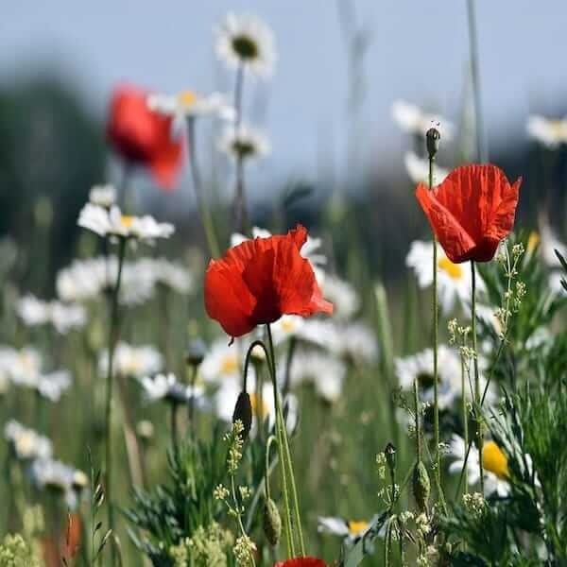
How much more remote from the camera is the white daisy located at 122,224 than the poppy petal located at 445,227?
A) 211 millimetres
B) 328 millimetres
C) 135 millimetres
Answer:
B)
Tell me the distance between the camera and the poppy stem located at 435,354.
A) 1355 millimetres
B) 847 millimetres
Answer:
B)
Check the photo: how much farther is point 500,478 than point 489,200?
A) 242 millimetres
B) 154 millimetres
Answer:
B)
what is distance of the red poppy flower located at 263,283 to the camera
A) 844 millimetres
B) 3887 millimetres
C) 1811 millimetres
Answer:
A)
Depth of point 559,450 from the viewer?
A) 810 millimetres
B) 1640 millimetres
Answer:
A)
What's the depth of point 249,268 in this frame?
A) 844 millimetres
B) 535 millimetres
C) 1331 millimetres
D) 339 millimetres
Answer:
A)
